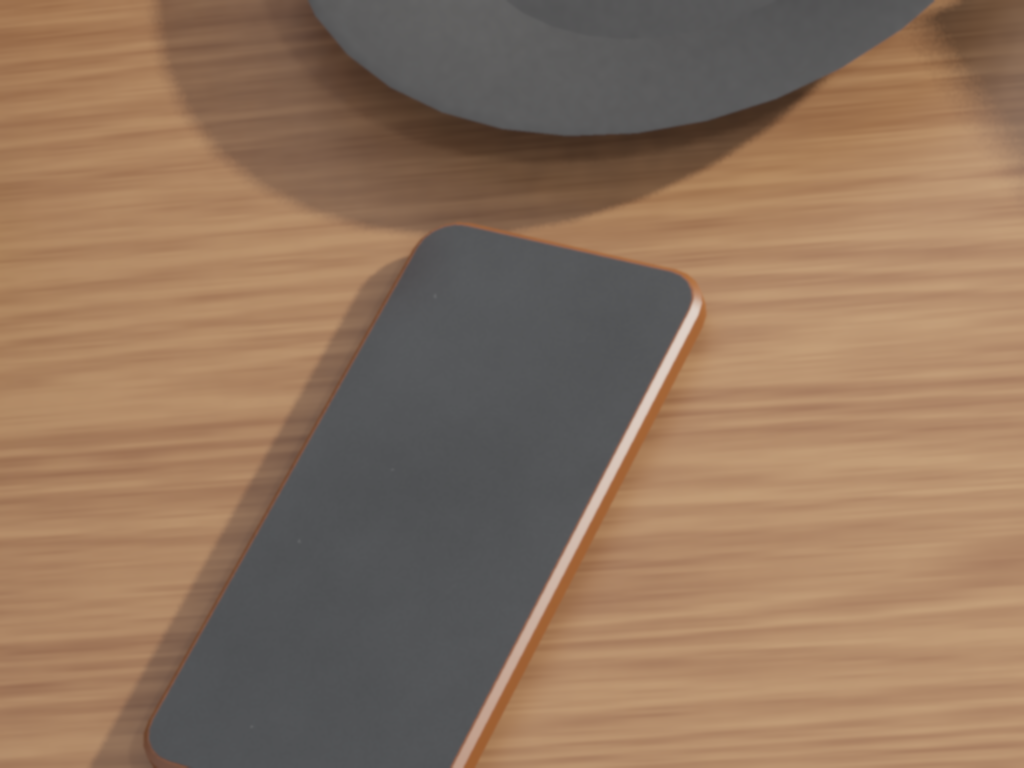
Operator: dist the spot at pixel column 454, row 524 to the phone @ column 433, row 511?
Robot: ~0.3 inches
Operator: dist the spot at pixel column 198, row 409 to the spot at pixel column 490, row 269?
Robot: ~3.1 inches
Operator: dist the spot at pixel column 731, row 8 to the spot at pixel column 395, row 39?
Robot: ~3.3 inches
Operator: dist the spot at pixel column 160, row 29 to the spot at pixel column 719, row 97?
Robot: ~6.6 inches
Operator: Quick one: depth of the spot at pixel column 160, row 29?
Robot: ~45.2 inches
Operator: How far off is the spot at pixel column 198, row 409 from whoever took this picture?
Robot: ~42.1 inches
